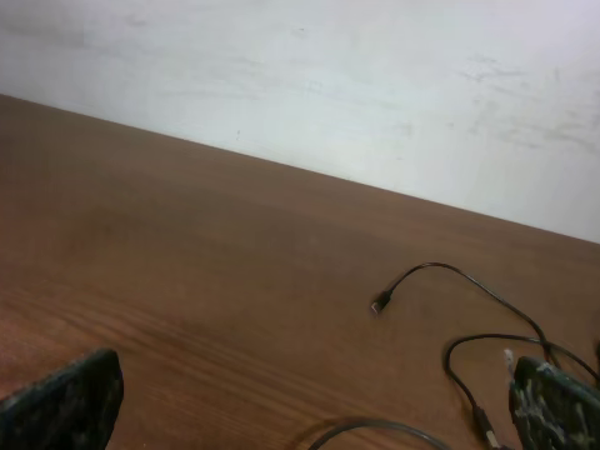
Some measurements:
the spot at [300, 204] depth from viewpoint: 21.6 inches
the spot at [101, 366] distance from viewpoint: 3.5 inches
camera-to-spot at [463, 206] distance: 23.7 inches
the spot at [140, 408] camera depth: 10.6 inches
